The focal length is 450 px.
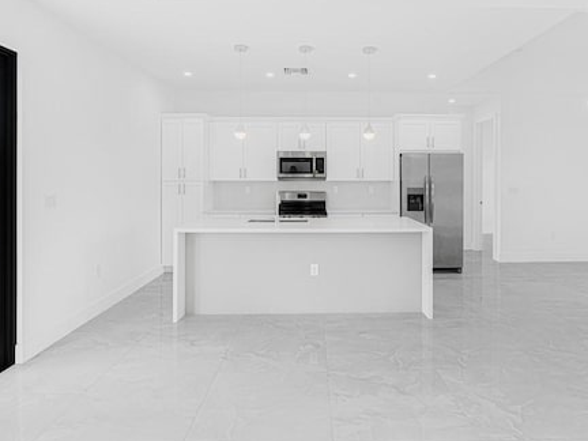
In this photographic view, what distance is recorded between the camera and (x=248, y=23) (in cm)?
406

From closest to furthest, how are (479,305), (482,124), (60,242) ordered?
(60,242) → (479,305) → (482,124)

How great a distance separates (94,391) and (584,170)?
762 cm

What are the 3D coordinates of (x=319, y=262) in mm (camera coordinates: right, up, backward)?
(274, -427, -4764)

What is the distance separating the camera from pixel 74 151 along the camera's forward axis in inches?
168

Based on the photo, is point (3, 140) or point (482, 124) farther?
point (482, 124)

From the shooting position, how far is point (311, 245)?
475 cm

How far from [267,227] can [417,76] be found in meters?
3.24

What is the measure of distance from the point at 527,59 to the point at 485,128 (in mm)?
2886

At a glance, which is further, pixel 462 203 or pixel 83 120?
pixel 462 203

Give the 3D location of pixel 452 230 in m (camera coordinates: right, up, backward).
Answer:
(2.34, -0.15, -6.54)

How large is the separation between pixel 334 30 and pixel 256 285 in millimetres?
2652

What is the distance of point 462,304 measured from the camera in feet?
16.0

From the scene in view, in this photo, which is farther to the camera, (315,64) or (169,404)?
(315,64)

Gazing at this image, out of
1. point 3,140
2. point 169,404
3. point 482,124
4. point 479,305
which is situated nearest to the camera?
point 169,404

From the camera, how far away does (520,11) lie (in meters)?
3.57

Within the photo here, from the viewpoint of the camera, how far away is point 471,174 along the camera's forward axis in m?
8.00

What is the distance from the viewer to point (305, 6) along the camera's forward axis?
11.8 ft

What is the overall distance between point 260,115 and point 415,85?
254 centimetres

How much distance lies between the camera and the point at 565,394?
2.78 metres

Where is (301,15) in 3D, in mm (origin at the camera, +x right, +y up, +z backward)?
(70, 1764, -3809)

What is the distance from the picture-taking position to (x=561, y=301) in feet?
16.0

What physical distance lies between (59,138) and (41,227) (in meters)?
0.80
